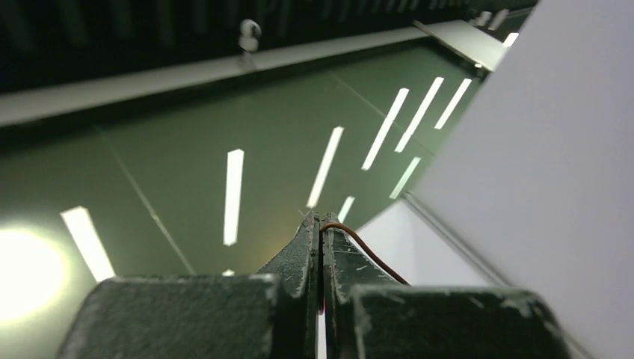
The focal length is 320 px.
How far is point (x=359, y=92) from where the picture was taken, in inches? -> 77.7 inches
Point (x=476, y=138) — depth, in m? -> 0.862 meters
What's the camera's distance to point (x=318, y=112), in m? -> 1.732 meters
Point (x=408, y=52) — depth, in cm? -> 257.3 centimeters
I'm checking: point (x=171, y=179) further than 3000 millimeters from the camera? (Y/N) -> N
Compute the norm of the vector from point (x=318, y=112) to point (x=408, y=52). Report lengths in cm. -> 128.0 centimeters
